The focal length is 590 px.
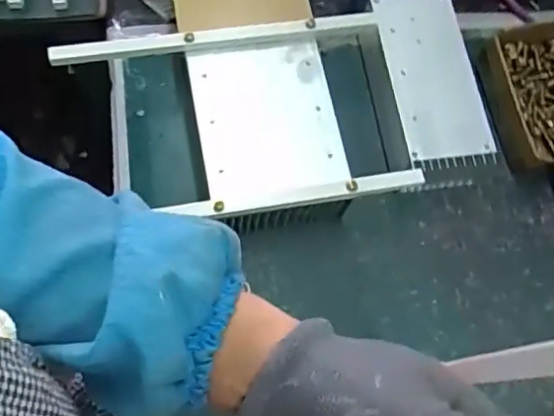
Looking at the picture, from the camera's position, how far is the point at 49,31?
0.607 metres

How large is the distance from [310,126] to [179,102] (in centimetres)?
14.3

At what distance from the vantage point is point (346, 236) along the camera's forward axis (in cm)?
53.4

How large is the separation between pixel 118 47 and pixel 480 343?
0.404m

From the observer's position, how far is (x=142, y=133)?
1.873 ft

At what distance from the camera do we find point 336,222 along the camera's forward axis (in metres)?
0.535

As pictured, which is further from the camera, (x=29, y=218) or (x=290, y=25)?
(x=290, y=25)

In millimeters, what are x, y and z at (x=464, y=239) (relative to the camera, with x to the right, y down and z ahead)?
(173, 29, 549)

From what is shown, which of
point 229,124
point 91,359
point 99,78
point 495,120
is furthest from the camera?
point 99,78

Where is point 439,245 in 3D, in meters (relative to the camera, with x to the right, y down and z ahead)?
(0.149, 0.034, 0.543)

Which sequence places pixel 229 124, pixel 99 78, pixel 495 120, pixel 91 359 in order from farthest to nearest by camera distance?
1. pixel 99 78
2. pixel 495 120
3. pixel 229 124
4. pixel 91 359

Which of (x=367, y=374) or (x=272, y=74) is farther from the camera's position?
(x=272, y=74)

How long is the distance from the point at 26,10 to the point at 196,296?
1.474 ft

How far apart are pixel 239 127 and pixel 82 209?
0.773ft

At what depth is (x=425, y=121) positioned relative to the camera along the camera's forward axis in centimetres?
51.9

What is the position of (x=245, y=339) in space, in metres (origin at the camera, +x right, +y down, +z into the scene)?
(-0.014, 0.060, 0.267)

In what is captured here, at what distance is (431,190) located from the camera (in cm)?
55.6

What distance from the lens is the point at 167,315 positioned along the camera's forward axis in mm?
243

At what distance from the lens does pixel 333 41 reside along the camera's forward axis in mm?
593

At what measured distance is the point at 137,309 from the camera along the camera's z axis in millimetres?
239

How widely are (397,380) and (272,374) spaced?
0.054 metres

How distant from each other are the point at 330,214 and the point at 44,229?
0.307 metres

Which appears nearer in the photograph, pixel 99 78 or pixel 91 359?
pixel 91 359
